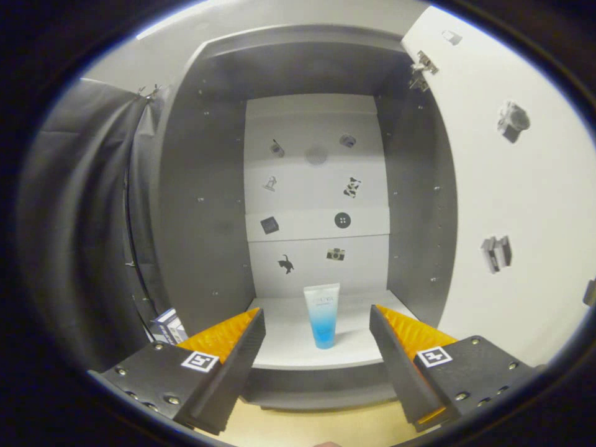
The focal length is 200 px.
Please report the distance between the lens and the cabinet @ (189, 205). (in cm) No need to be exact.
26
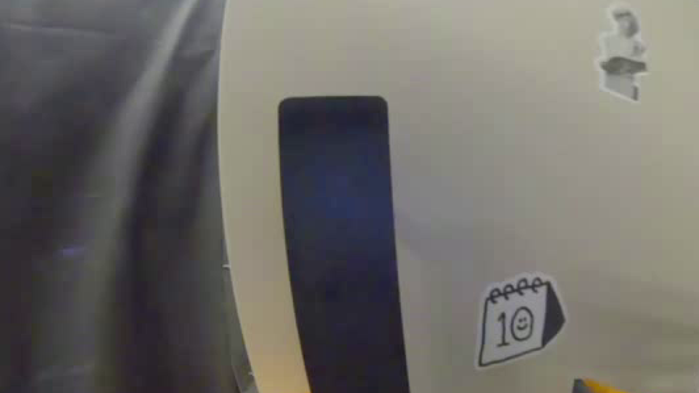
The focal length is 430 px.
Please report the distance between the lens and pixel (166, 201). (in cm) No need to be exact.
94
